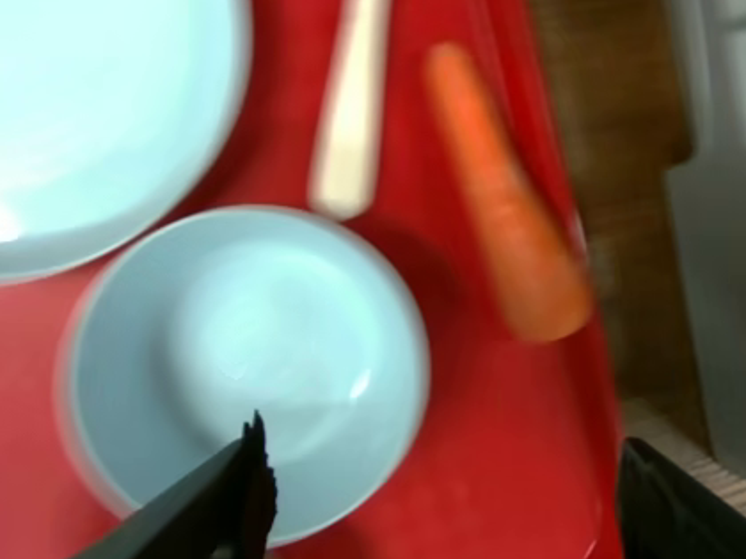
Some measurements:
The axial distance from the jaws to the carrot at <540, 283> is 13.6 cm.
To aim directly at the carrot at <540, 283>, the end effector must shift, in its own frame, down.
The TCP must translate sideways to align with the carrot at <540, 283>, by 3.9 cm to the right.
